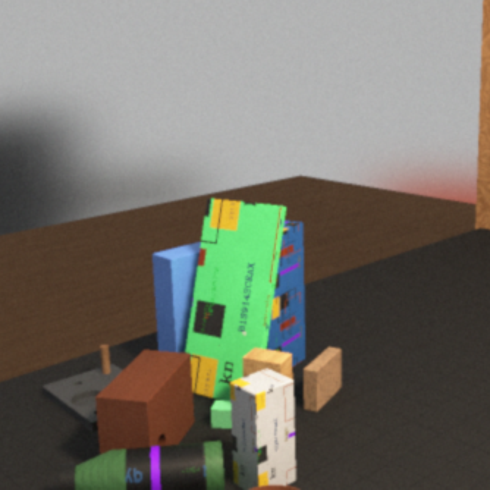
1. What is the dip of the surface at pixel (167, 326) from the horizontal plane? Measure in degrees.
90
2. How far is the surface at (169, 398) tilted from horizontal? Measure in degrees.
90
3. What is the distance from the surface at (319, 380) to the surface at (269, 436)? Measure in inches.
6.7
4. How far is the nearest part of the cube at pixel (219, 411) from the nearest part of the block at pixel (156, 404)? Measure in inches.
0.8
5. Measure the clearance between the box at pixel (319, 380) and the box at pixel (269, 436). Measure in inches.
4.7
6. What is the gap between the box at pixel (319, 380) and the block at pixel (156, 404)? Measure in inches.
4.7
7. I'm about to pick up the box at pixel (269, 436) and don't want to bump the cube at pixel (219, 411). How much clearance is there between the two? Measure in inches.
3.4
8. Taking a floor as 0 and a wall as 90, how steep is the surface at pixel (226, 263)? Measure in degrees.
72
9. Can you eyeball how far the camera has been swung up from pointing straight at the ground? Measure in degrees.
75
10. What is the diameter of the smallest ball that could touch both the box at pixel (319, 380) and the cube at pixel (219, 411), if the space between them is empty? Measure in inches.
3.0
